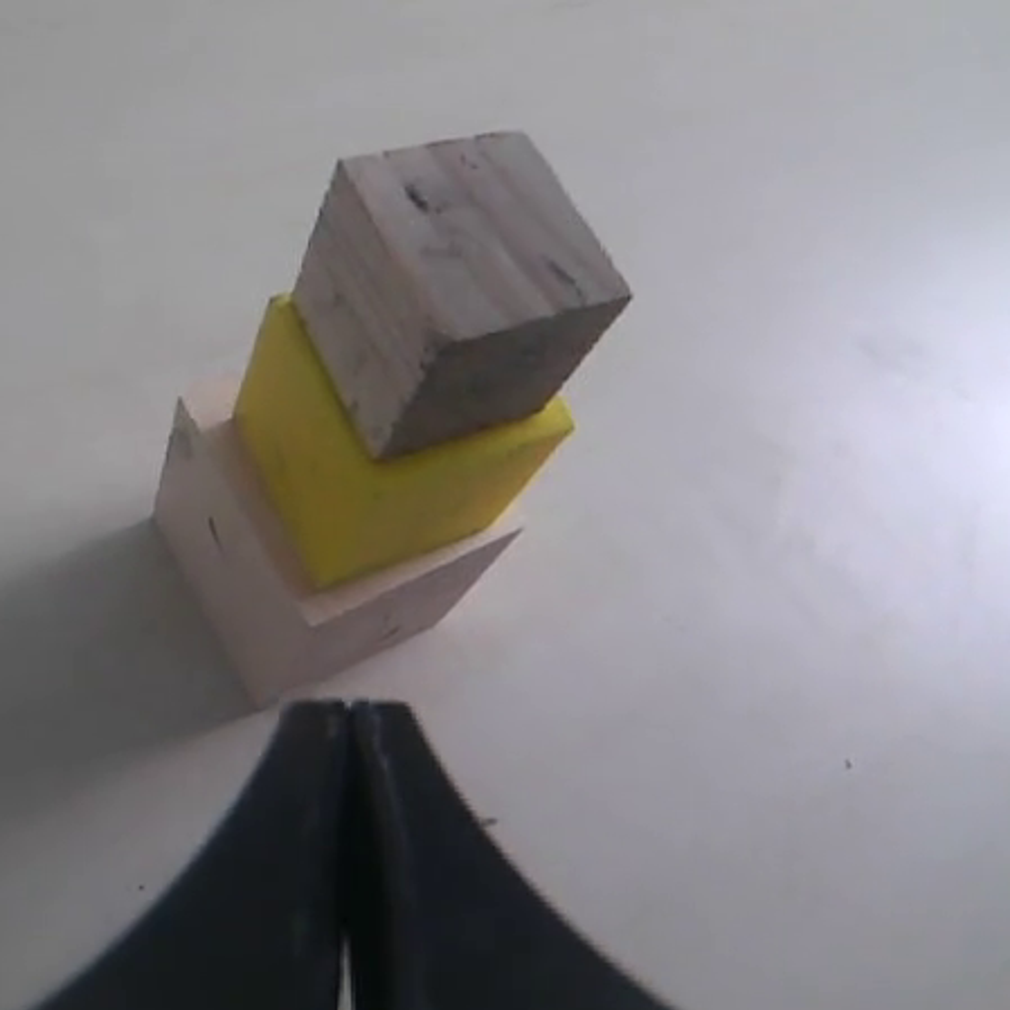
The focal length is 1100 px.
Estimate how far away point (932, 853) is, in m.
0.40
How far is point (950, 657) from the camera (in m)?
0.45
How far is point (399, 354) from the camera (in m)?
0.23
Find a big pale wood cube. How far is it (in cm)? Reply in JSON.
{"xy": [289, 635], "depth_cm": 31.7}
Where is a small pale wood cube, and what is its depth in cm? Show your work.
Position in the image: (457, 286)
Opposite edges: (315, 346), (583, 218)
Size in the image = √((583 - 315)² + (346 - 218)²) = 297 px
Real size ≈ 6.7 cm
Distance from the camera = focal length · real size / size in the image = 1100 · 6.7 / 297 = 24.8 cm
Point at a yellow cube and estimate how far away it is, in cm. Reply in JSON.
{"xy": [358, 516], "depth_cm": 26.7}
